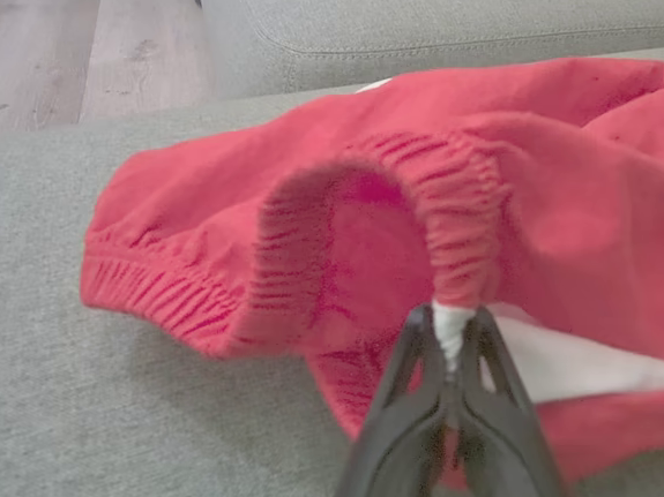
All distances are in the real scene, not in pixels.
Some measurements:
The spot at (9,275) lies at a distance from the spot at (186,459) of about 0.11 meters.
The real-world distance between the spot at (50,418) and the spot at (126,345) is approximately 0.03 meters.
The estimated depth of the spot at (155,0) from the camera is 1.69 meters.
